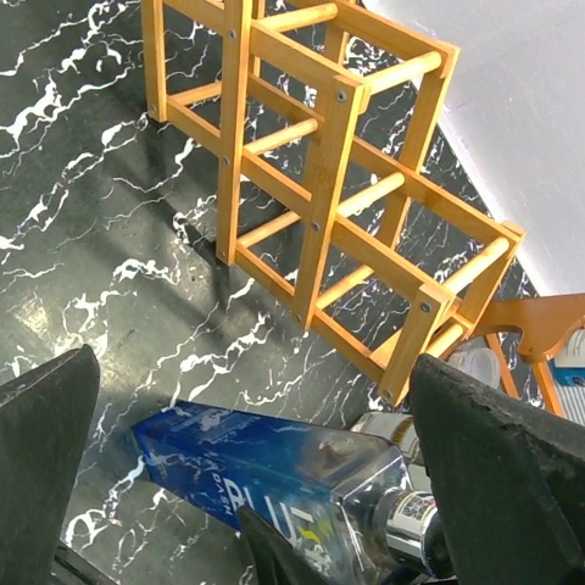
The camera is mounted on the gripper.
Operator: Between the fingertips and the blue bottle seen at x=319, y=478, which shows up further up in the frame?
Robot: the fingertips
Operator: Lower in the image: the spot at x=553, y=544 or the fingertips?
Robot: the spot at x=553, y=544
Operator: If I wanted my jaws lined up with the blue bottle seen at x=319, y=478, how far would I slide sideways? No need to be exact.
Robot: right: 37 millimeters
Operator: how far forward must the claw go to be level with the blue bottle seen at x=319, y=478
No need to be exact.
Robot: 31 millimeters
